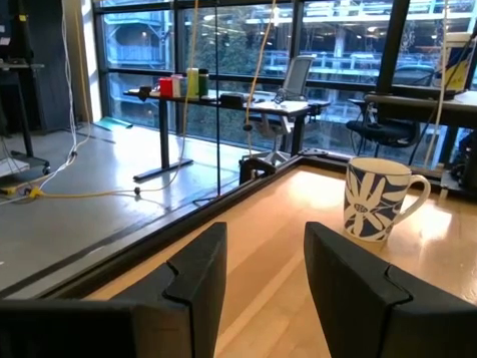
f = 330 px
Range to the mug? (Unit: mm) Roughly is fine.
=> About 436 mm from the camera.
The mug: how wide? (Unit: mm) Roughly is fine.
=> Maybe 112 mm.
